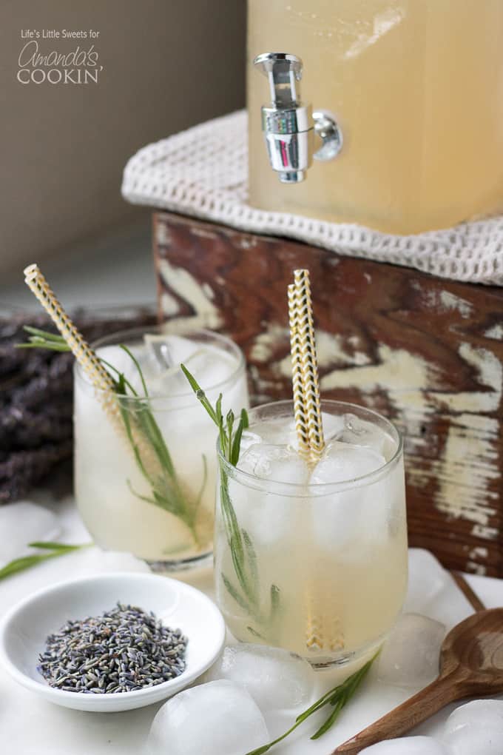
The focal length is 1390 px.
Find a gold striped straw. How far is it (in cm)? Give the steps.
Position in the image: (309, 448)
Opposite edges: (300, 269), (321, 650)
Span in pixels = sqrt((321 - 300)**2 + (650 - 269)**2) = 382 px
Real span ~ 16.7 cm
Distance from the camera = focal length * real span / span in pixels = 1390 * 16.7 / 382 = 60.8 cm
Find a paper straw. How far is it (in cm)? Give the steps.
Position in the image: (80, 351)
Opposite edges: (29, 266), (148, 456)
Span in pixels = sqrt((148 - 29)**2 + (456 - 266)**2) = 224 px
Real span ~ 10.8 cm
Distance from the camera = focal length * real span / span in pixels = 1390 * 10.8 / 224 = 67.0 cm
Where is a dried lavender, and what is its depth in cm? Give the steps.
Position in the image: (113, 652)
Opposite edges: (39, 662), (186, 645)
Span in pixels = sqrt((186 - 39)**2 + (662 - 645)**2) = 148 px
Real span ~ 6.7 cm
Distance from the camera = focal length * real span / span in pixels = 1390 * 6.7 / 148 = 62.9 cm
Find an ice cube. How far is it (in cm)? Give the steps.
Position in the image: (347, 502)
Opposite edges: (345, 443), (350, 558)
Span in pixels = sqrt((350 - 345)**2 + (558 - 443)**2) = 115 px
Real span ~ 5.0 cm
Distance from the camera = focal length * real span / span in pixels = 1390 * 5.0 / 115 = 60.4 cm
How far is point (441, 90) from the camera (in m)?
0.66
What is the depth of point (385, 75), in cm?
66.4
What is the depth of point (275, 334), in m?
0.76
